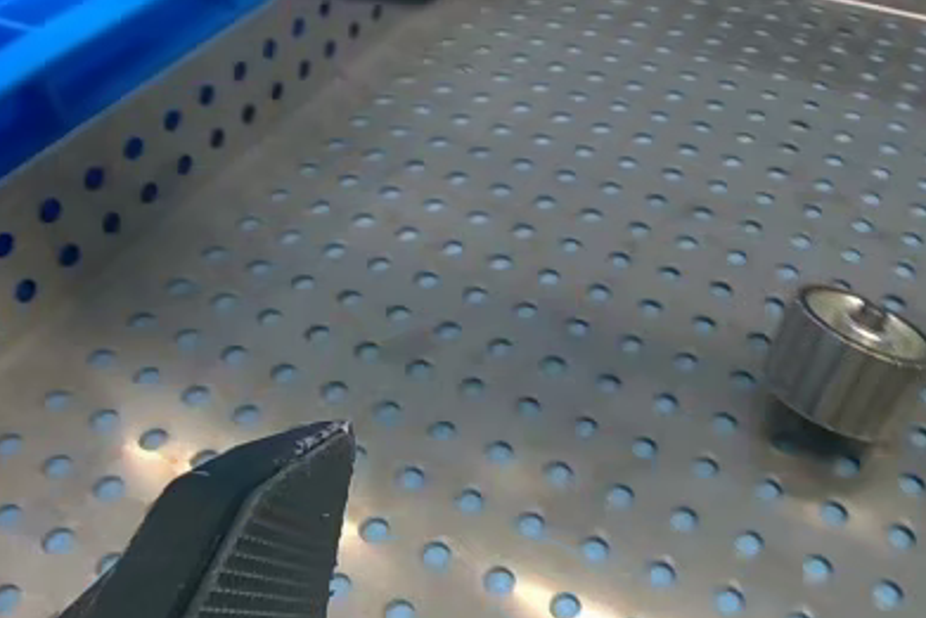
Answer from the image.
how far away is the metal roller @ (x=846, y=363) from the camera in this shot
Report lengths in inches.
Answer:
9.3 in
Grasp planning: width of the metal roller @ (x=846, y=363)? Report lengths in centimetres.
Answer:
3.7 cm
